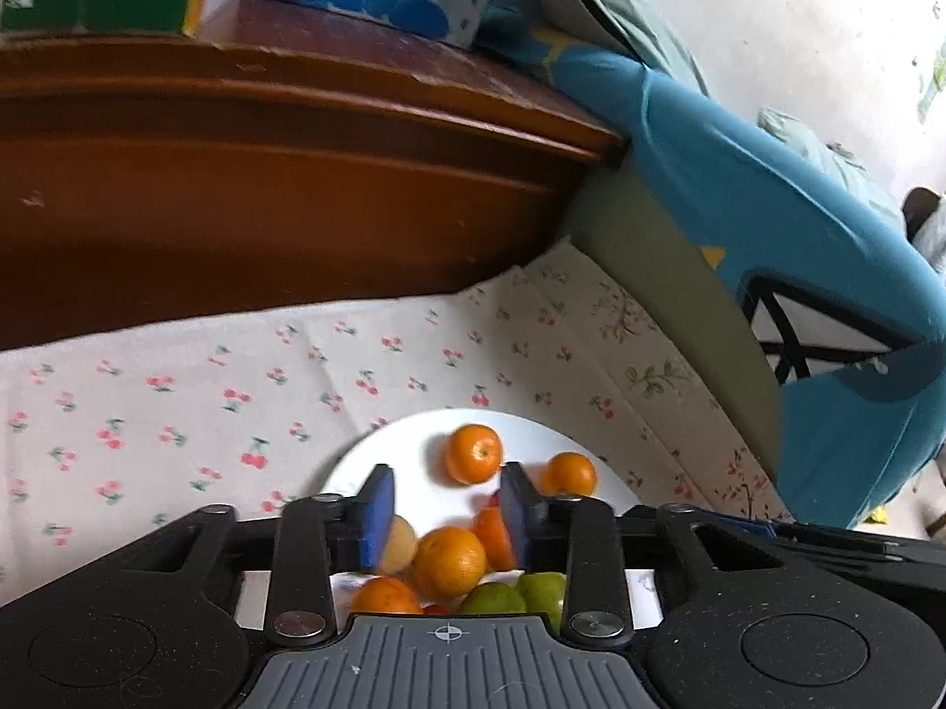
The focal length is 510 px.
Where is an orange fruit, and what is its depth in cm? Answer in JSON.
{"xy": [473, 449], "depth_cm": 26.3}
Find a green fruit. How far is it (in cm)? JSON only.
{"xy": [492, 597], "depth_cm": 20.2}
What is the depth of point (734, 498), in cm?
27.6
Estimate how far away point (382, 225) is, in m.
0.34
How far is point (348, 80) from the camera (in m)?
0.24
